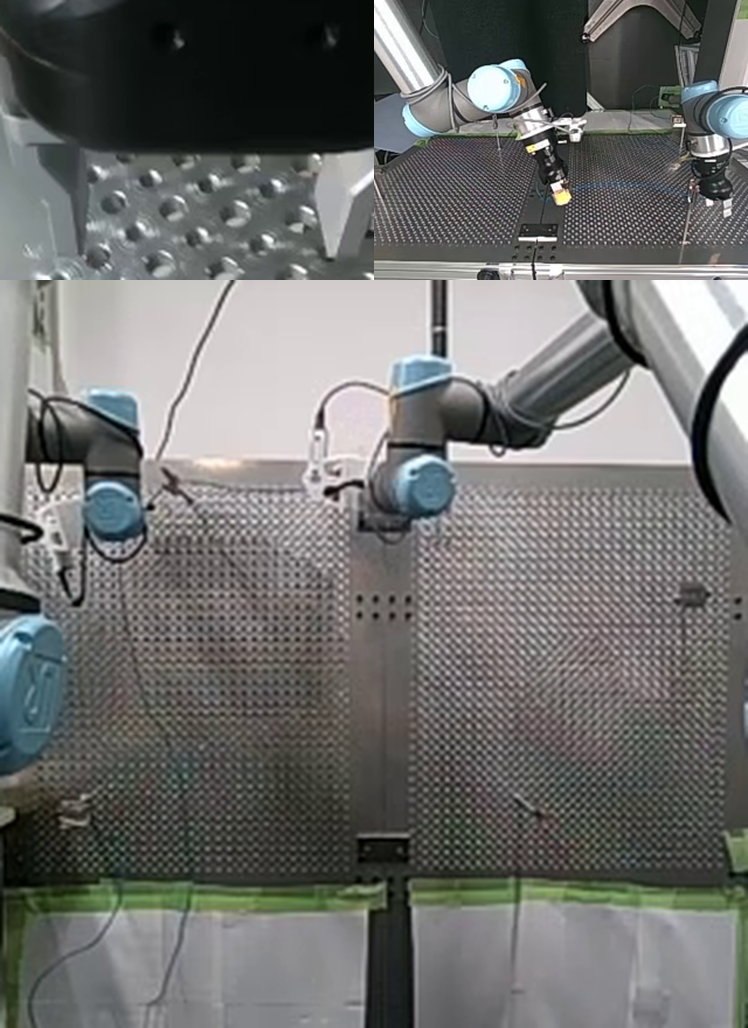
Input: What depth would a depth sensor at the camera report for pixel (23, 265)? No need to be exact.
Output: 22 centimetres
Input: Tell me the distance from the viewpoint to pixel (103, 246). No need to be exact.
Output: 22 centimetres
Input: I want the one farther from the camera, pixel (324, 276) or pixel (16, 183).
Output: pixel (16, 183)
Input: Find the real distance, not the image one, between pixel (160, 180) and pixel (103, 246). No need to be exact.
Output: 3 centimetres
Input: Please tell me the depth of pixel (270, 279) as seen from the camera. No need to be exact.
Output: 20 centimetres
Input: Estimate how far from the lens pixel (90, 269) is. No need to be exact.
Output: 21 centimetres
